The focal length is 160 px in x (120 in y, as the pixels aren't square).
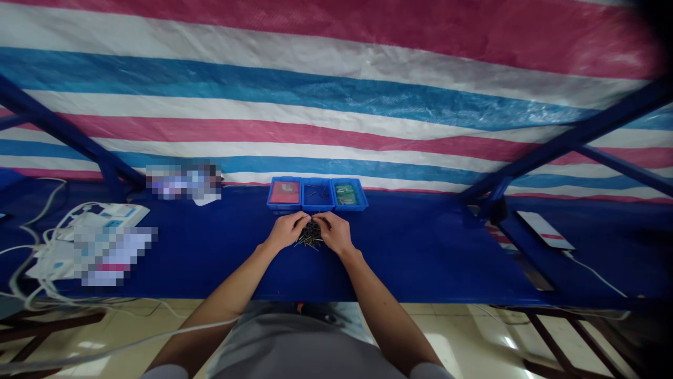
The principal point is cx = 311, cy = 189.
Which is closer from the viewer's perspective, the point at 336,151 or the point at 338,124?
the point at 338,124

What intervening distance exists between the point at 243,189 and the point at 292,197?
203 mm

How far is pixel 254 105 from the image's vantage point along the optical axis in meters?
0.373

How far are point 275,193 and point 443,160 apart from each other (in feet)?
1.688

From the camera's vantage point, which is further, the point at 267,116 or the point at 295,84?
the point at 267,116

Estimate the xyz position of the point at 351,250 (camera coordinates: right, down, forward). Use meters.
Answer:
(0.090, 0.184, 0.373)

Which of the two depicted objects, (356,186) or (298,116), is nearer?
(298,116)

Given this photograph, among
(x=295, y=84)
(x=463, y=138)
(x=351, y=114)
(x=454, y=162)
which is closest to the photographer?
(x=295, y=84)

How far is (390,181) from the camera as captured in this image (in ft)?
1.868

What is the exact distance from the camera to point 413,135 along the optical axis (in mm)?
394

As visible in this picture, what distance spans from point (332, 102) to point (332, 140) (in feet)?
0.389

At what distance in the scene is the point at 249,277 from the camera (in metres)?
0.336

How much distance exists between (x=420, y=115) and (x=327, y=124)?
0.667ft

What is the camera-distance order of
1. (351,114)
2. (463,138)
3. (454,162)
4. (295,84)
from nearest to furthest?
(295,84)
(351,114)
(463,138)
(454,162)

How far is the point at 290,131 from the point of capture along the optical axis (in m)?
0.434

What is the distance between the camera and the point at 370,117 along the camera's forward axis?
14.64 inches

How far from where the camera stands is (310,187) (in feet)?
1.865

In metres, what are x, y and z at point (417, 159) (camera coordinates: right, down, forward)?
(0.319, -0.118, 0.496)

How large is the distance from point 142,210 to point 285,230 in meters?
0.424

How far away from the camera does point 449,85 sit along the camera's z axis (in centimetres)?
30.7

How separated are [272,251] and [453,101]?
56.8cm

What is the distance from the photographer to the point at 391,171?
536 mm

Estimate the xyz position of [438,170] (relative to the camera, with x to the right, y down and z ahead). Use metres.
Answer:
(0.398, -0.078, 0.517)
